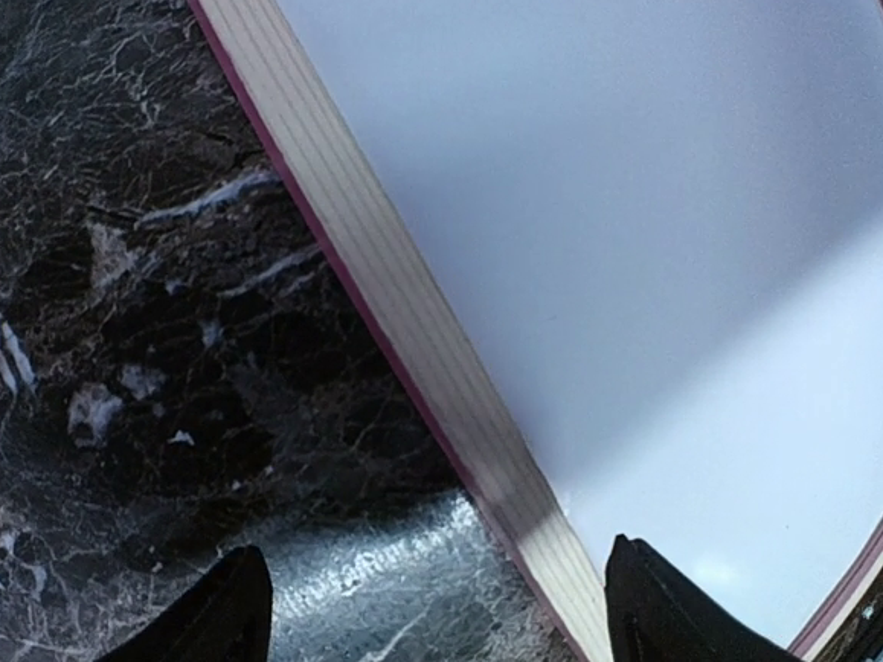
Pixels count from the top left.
Question: As viewed from the wrist camera, by how much is the white sheet at <639, 189> above or below the gripper's line?
Answer: Up by 5.9 cm

Question: Relative to the hand, does the white sheet at <639, 189> fall on the left or right?
Answer: Right

